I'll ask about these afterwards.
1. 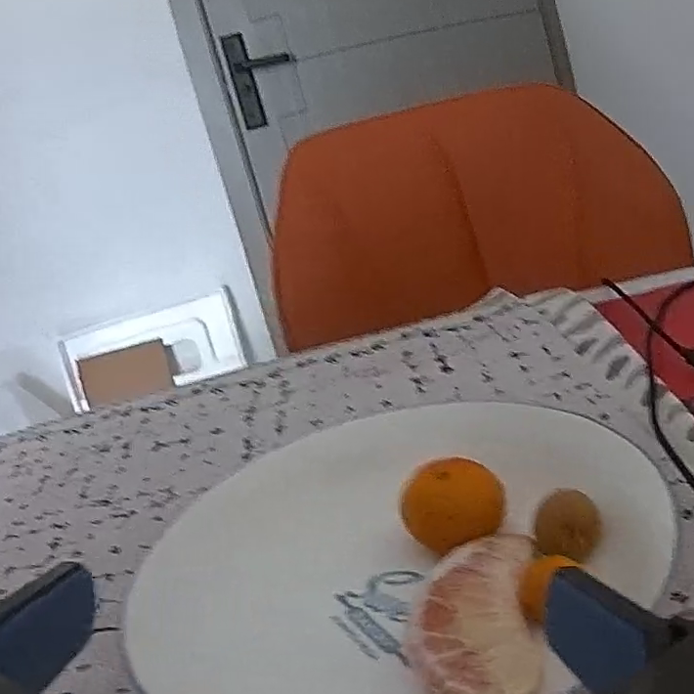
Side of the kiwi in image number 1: right.
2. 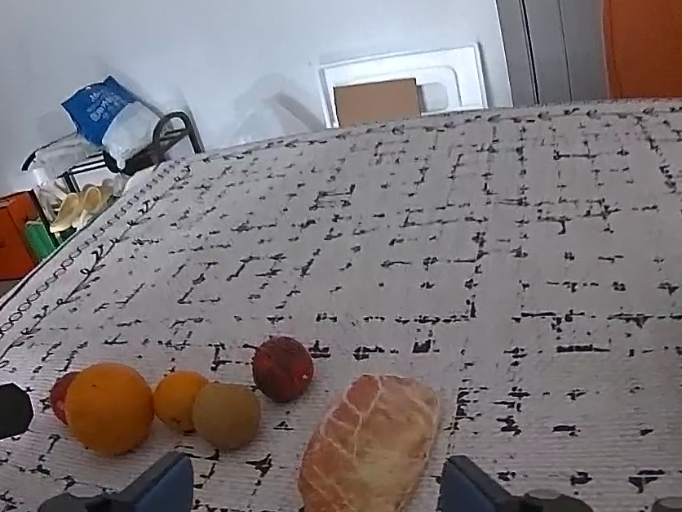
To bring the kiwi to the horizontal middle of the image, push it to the right.
